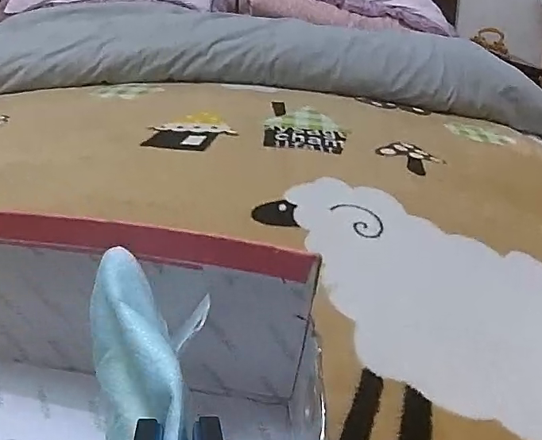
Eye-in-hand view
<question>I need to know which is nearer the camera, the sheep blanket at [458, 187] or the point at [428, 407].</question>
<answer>the point at [428, 407]</answer>
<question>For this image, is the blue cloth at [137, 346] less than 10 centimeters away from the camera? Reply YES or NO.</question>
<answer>NO</answer>
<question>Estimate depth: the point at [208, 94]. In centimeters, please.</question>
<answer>78.2 centimeters</answer>
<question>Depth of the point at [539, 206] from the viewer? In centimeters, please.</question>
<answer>50.8 centimeters</answer>
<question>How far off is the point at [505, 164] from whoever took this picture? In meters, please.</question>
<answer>0.636 meters</answer>
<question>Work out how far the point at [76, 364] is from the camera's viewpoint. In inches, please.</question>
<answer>8.6 inches</answer>
